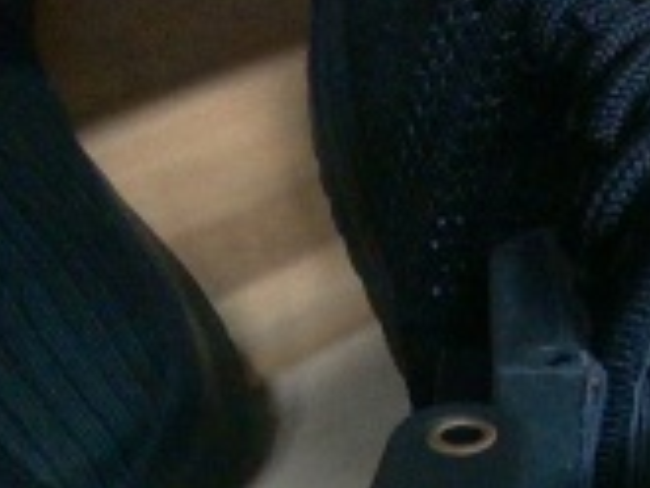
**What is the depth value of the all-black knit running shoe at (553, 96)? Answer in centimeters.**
~11.1cm.

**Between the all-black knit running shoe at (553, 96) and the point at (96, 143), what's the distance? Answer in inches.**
~5.9in.

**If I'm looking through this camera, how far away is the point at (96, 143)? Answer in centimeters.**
~23.3cm.

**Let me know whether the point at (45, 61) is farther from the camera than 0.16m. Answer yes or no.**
Yes.

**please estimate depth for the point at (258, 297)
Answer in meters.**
~0.213m.

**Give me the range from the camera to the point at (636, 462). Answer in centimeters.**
~7.7cm.

